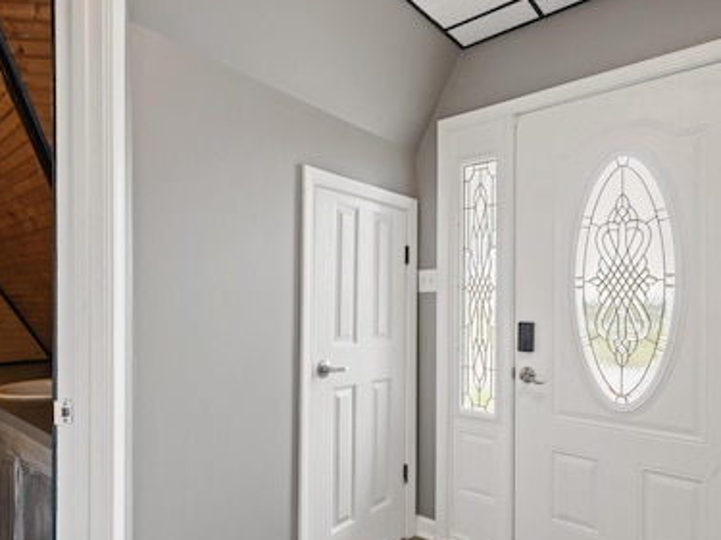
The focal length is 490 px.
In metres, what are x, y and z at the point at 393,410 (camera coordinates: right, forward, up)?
(0.19, 2.56, -0.75)

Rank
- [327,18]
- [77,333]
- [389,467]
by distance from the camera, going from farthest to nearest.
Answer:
[389,467] → [327,18] → [77,333]

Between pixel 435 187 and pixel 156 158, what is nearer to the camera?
pixel 156 158

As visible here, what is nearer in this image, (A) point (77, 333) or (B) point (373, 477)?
(A) point (77, 333)

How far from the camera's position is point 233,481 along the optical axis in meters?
1.84

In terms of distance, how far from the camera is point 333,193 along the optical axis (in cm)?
230

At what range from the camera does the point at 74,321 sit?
1.40m

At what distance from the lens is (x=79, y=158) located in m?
1.43

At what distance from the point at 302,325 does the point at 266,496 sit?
70cm

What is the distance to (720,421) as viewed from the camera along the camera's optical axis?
1.71 m

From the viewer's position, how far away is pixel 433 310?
8.82 ft

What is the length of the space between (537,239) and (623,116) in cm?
63

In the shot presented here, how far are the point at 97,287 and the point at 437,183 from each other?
179cm

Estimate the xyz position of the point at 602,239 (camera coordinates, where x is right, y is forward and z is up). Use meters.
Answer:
(1.08, 2.08, 0.13)

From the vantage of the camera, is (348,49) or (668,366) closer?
(668,366)

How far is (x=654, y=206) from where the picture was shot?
1.94 metres

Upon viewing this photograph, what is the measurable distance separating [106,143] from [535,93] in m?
1.83

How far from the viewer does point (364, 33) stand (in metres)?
2.21

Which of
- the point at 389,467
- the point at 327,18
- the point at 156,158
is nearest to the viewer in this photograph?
the point at 156,158

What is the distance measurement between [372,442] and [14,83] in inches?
78.9

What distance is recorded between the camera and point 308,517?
2.07 metres

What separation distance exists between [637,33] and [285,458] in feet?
7.64

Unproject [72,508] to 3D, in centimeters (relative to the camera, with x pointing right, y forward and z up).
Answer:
(-77, 138, -65)
